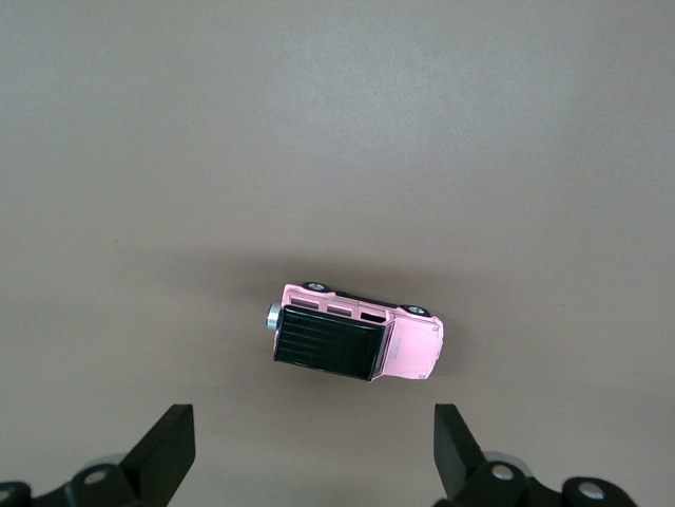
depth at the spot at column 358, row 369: 27.9 cm.
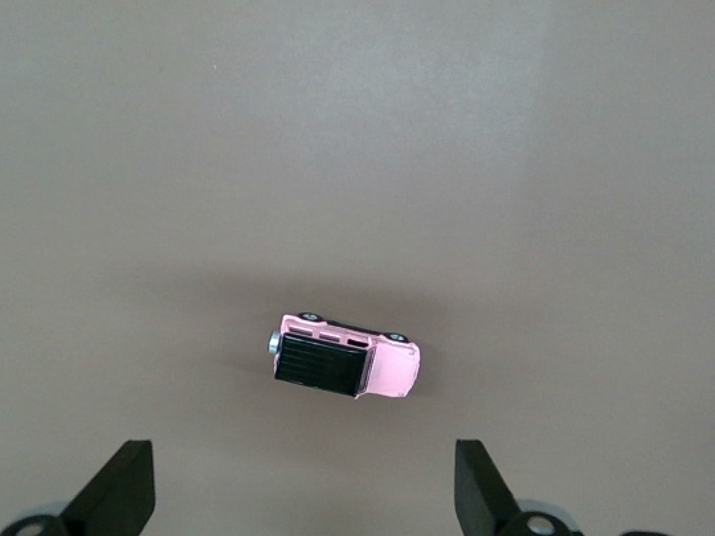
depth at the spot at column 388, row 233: 45.0 cm.
